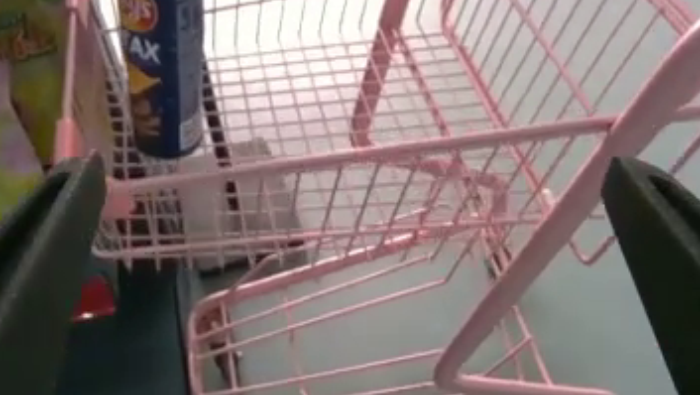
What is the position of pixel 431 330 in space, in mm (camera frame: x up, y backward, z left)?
(-243, -1203, -144)

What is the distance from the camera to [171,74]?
1.784ft

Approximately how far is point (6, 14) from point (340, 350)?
77.4 centimetres

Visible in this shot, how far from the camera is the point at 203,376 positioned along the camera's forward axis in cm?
103.2

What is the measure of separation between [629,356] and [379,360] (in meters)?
0.47

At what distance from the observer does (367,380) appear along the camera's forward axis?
3.700 feet

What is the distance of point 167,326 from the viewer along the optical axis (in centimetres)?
100.1

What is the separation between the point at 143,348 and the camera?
38.63 inches

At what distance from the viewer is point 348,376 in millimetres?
1131

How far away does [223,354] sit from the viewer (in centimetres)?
106.7

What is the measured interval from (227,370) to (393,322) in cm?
32.2

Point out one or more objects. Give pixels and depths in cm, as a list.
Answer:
- blue can (159, 48): 52.2 cm
- cart (552, 237): 52.5 cm

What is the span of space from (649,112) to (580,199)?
88mm

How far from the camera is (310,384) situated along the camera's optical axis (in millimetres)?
1108

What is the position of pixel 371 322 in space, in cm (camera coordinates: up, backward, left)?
(-23.0, -120.1, -3.7)
